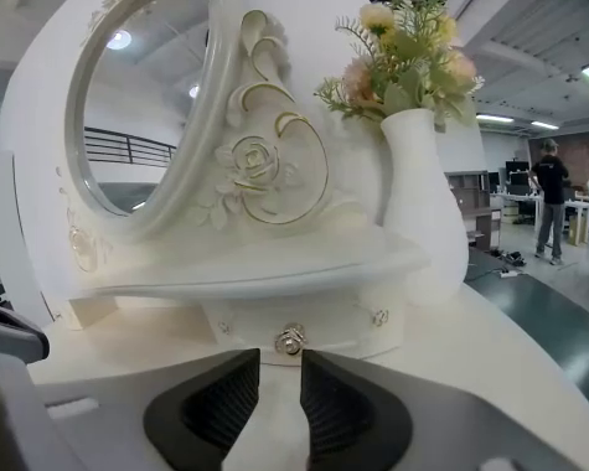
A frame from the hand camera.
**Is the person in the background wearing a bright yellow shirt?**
No, the shirt is black.

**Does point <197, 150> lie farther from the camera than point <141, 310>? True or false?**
False

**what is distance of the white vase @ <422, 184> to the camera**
6.9 inches

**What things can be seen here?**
There is a white dressing table with a mirror and a drawer, a vase of flowers, a gripper, some desks and a person.

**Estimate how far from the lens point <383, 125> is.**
7.4 inches

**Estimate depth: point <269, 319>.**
5.3 inches

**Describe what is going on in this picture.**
A gripper with two dark finger pads is in front of a white dressing table that has a mirror, carved rose decoration and a small drawer with an ornate knob. A white vase of artificial-looking flowers stands on the right. Behind it is a large workspace with desks, ceiling lights and a person standing with their back mostly turned.

